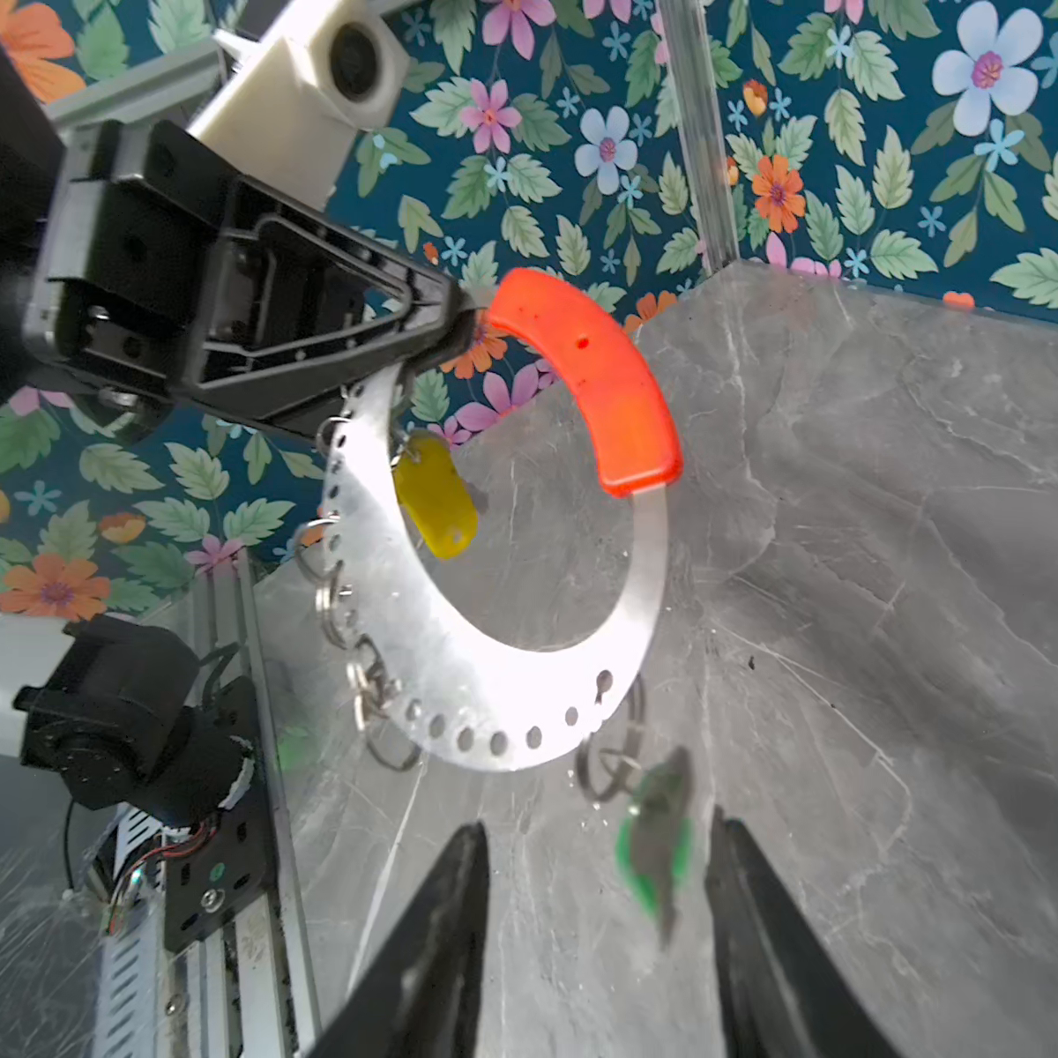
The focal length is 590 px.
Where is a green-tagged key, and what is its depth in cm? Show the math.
Pixel: (657, 844)
Edge pixels: (618, 837), (691, 848)
Size in pixels = sqrt((691 - 618)^2 + (848 - 837)^2) = 74 px
True size: about 4.1 cm
Depth = focal length * true size / size in pixels = 590 * 4.1 / 74 = 32.7 cm
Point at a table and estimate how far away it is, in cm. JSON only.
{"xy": [991, 641], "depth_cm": 34.6}
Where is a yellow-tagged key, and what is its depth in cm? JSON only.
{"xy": [438, 500], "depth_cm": 17.9}
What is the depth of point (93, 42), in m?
0.485
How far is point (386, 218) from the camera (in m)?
0.645
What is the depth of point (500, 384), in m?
0.787
